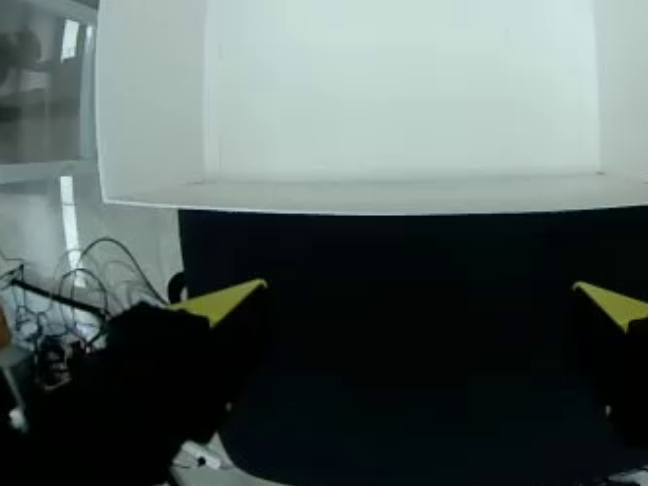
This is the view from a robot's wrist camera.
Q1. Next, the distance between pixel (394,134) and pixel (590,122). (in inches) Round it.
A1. Close to 7 inches.

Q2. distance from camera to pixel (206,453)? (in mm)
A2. Close to 1511 millimetres.

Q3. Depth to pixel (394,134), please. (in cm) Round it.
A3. Roughly 33 centimetres.

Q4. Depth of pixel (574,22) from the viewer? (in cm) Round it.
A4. The depth is 27 centimetres.

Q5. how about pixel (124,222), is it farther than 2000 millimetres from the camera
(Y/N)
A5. N.

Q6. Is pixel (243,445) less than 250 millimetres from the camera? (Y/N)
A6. N.

